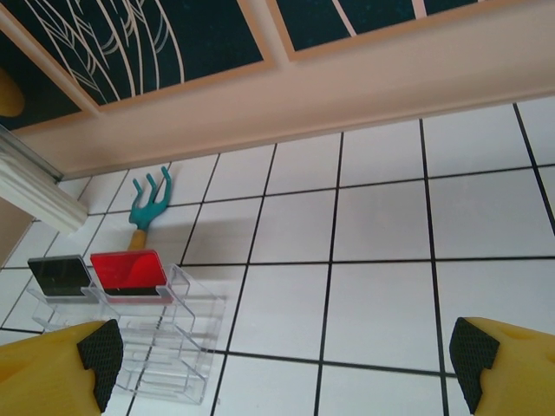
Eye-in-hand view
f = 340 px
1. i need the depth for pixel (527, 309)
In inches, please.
11
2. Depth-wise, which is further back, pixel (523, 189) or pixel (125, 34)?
pixel (125, 34)
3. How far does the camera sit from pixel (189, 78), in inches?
19
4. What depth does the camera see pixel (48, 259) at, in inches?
14
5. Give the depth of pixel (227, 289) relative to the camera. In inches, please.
15
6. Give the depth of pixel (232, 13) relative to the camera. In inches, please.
16
